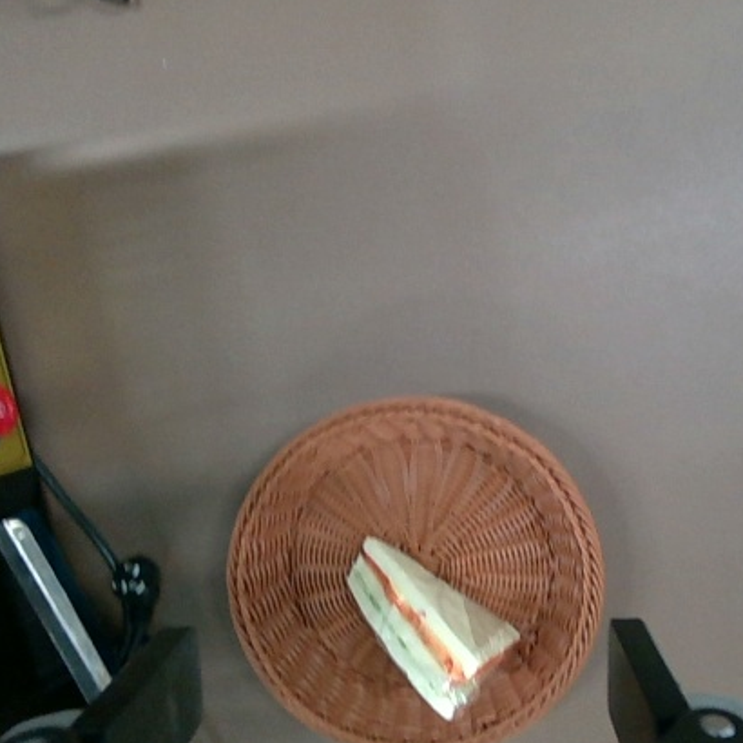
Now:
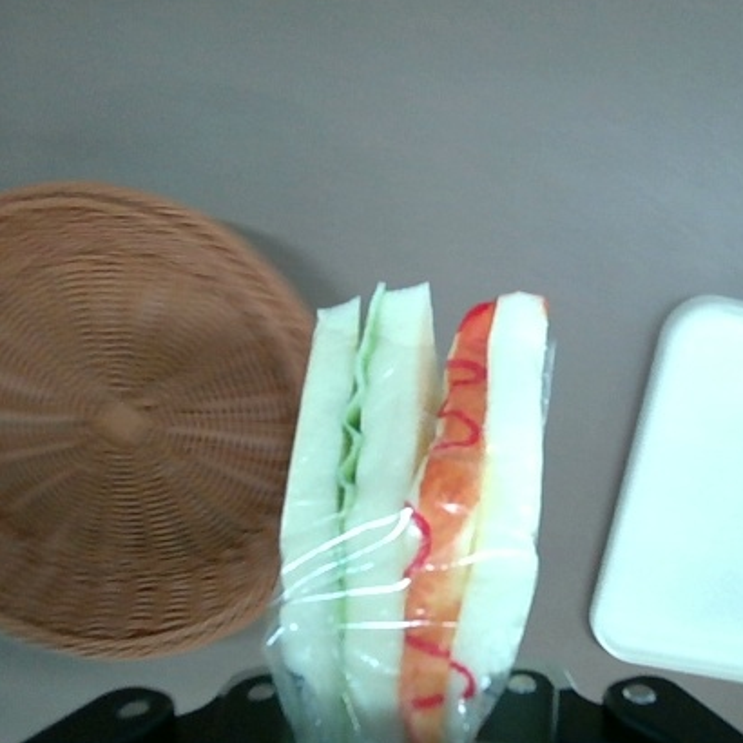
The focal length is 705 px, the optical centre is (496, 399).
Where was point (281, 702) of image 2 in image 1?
on the gripper
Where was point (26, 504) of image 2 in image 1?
[364, 655]
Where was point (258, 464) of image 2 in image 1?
[526, 565]
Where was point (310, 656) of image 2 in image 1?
moved
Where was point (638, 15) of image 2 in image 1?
[690, 129]
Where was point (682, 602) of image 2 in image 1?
out of view
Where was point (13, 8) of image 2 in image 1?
[253, 302]
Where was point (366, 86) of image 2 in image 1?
[510, 257]
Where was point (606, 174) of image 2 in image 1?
[708, 252]
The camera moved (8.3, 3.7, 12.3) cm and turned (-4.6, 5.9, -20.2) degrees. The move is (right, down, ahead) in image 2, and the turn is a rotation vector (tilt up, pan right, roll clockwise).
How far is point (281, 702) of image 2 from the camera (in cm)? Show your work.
Same point in image 1: it moves with the camera, so can't triangulate
Depth ~ 11.0 cm
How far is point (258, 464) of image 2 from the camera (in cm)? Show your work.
Same point in image 1: (526, 565)
Lens distortion: small
With the camera's turn undone = (526, 565) rotated by (4.6, -5.9, 20.2) degrees = (406, 496)
Parallax in x = 406 - 258 = 148 px
Pixels from centre = 406 - 496 = -90 px
Depth = (focal length * move right - pixels from centre * move ahead) / parallax = (705 * 8.3 - (-90) * 12.3) / 148 = (5851.5 - (-1107)) / 148 = 6958.5 / 148 = 47.0 cm
